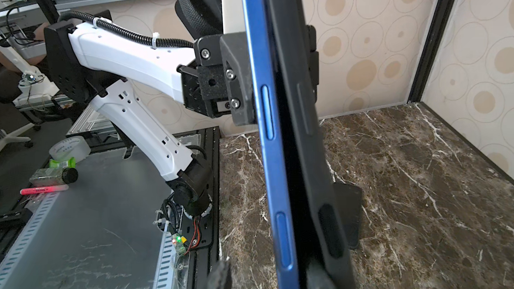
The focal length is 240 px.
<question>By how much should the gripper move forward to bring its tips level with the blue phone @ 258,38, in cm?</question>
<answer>About 2.5 cm.</answer>
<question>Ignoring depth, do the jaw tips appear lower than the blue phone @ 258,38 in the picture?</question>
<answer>Yes.</answer>
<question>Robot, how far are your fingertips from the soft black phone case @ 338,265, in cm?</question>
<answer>Estimated at 3.2 cm.</answer>
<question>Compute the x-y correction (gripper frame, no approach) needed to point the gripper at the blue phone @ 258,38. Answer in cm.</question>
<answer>It's 0.2 cm left and 7.9 cm up.</answer>
